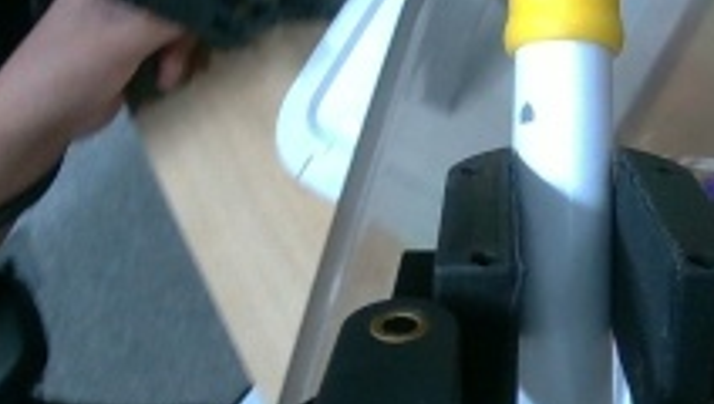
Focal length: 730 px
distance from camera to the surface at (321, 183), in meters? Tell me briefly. The range from the camera to the surface at (321, 183) is 0.359m.
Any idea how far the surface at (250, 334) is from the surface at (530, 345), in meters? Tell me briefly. The real-world distance between the surface at (250, 334) and the surface at (530, 345) is approximately 0.274m.
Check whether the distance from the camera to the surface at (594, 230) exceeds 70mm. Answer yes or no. yes
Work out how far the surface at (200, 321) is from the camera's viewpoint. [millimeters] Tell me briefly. The surface at (200, 321) lies at roughly 1265mm from the camera.
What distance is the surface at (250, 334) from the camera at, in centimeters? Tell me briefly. Measured from the camera, the surface at (250, 334) is 35.6cm away.
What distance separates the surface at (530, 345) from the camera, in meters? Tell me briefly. From the viewpoint of this photo, the surface at (530, 345) is 0.094m away.
